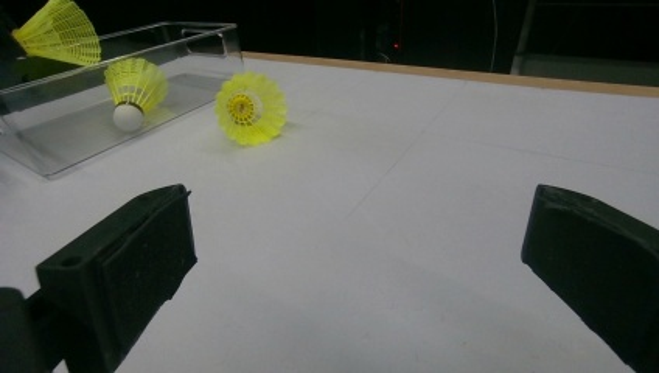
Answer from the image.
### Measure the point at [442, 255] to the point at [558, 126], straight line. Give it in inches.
~7.9 inches

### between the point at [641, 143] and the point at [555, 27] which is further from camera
The point at [555, 27]

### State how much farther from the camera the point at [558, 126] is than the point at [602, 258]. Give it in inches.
~9.1 inches

